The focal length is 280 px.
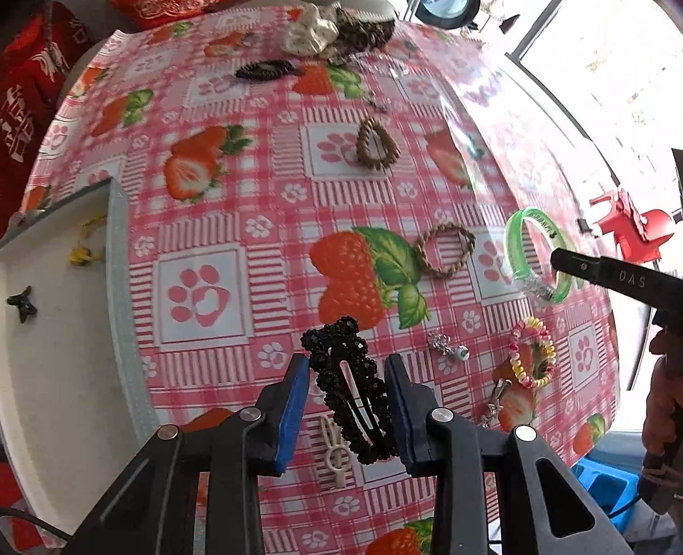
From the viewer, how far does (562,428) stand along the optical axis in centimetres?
19.9

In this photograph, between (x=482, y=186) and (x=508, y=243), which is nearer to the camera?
(x=508, y=243)

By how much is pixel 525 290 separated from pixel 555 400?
0.152 m

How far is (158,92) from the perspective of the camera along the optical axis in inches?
9.04

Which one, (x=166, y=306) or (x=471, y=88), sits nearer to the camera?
(x=166, y=306)

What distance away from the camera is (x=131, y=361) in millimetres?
141

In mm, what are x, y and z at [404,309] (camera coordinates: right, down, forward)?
(47, 24, 204)

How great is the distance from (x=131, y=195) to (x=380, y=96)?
28.1 centimetres

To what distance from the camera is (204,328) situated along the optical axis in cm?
17.5

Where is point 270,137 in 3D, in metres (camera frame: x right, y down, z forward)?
(-0.065, -0.129, 0.229)

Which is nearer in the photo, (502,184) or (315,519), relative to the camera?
(315,519)

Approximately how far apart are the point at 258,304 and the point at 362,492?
15.8cm

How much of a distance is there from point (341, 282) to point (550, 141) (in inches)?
18.11

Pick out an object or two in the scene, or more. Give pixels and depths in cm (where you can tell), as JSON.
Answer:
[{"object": "black beaded hair clip", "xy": [348, 387]}, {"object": "cream clip", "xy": [337, 451], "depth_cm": 16.6}, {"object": "yellow trinket", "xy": [81, 255]}, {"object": "silver charm", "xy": [445, 347], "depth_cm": 19.8}, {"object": "multicoloured coil bracelet", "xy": [531, 357]}, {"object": "black star clip", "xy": [22, 303]}]

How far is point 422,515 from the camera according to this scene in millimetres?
158

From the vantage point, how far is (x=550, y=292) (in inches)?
6.73

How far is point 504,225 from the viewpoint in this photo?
25.0cm

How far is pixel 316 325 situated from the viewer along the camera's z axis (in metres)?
0.189
